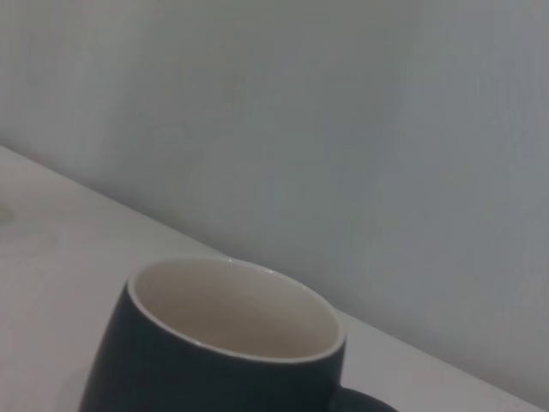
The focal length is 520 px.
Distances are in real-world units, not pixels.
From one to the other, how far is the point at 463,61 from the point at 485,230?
0.412 ft

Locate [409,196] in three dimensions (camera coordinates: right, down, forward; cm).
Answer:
(10.2, -0.8, 41.2)

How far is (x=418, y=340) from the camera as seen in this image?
42.5 cm

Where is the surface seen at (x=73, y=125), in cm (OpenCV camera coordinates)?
(-21.4, -8.4, 54.3)

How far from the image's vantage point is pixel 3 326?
0.294 meters

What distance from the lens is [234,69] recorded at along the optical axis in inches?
18.10

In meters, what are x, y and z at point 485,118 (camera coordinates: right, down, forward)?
(0.149, -0.065, 0.381)

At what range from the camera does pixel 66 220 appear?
455 millimetres

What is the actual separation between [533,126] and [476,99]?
0.043m

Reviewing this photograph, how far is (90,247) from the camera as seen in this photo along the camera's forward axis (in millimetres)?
417

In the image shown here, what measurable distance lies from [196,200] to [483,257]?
0.844ft

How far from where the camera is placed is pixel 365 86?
0.414 meters

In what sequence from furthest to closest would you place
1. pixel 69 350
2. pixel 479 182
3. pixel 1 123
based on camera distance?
pixel 1 123
pixel 479 182
pixel 69 350

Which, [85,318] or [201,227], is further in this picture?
[201,227]

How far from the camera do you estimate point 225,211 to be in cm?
48.4

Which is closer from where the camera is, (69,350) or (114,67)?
(69,350)

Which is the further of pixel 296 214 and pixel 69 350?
pixel 296 214

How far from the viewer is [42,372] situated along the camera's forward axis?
0.268 metres

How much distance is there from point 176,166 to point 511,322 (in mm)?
319

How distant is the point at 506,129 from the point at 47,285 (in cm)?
33.5

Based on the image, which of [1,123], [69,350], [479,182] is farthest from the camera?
[1,123]

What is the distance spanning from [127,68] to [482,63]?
0.322 metres

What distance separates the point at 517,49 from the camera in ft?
1.198
